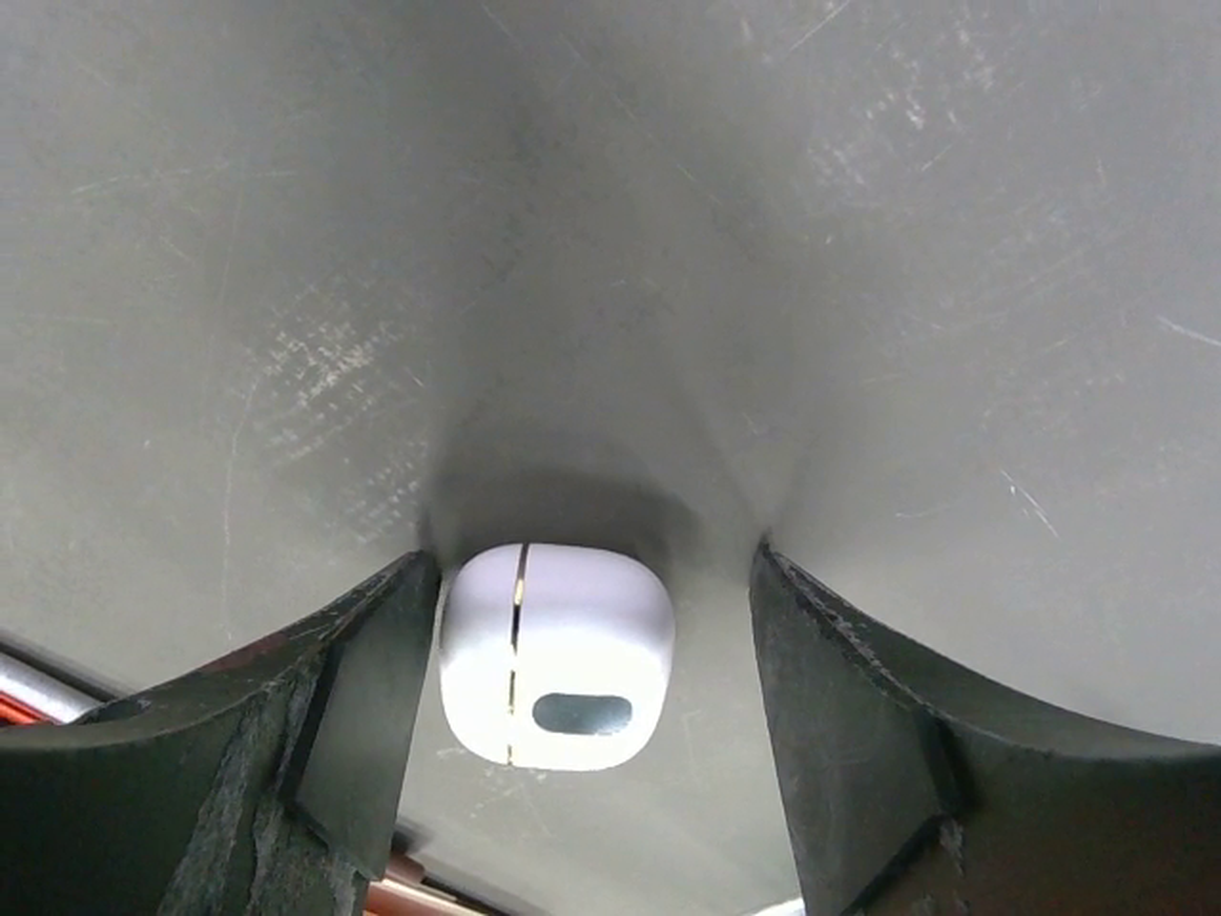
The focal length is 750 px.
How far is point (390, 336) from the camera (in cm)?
12.4
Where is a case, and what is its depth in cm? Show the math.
Location: (556, 655)
Edge pixels: (437, 647), (671, 668)
Apparent span = √((671 − 437)² + (668 − 647)²) = 235 px
Physical span ≈ 4.4 cm
Distance from the camera = focal length × physical span ÷ apparent span = 750 × 4.4 ÷ 235 = 14.0 cm
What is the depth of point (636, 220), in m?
0.112
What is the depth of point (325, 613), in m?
0.107
